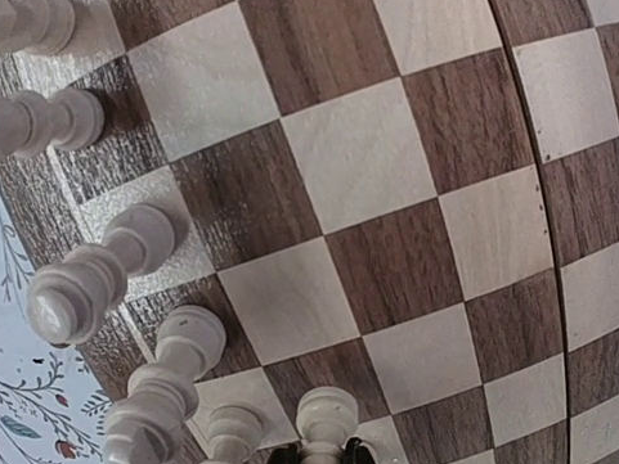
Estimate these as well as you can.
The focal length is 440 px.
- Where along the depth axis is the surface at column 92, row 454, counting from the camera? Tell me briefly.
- I'd estimate 166 millimetres.
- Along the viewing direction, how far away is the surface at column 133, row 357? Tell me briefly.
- Maybe 121 millimetres.
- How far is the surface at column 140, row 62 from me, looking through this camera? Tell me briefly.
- I'd say 97 millimetres.
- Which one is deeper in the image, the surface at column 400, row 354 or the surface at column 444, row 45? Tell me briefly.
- The surface at column 400, row 354 is farther.
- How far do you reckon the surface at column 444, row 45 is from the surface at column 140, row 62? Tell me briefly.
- About 73 millimetres, straight-line.
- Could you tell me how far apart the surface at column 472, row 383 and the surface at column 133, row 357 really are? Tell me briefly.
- approx 102 millimetres
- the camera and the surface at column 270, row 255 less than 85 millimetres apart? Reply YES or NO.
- NO
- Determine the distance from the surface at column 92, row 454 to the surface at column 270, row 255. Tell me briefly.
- I'd say 142 millimetres.
